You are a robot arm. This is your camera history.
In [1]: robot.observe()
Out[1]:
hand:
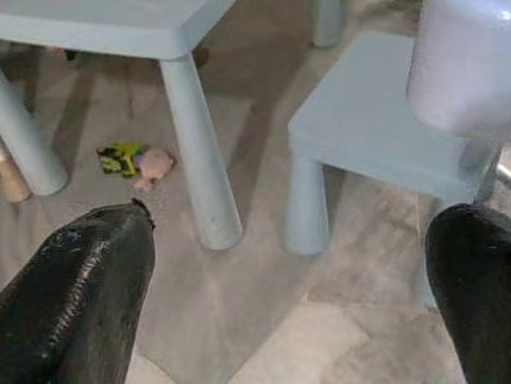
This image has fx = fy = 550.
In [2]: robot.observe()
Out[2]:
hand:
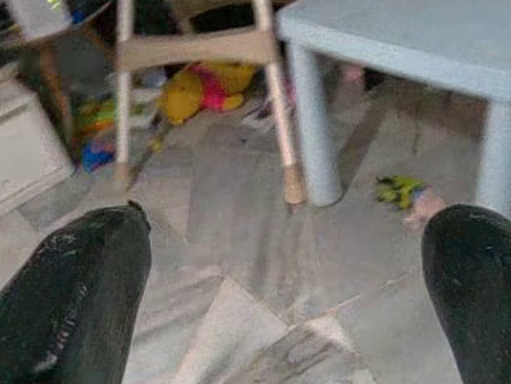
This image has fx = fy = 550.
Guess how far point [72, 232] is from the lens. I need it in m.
0.079 m.
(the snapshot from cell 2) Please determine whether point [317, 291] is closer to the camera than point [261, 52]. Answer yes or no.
Yes.
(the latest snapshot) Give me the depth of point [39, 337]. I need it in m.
0.061 m.
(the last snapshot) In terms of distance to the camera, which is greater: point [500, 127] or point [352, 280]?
Point [352, 280].
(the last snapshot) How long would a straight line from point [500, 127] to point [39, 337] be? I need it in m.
0.790 m.
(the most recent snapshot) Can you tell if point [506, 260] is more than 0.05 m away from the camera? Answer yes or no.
Yes.
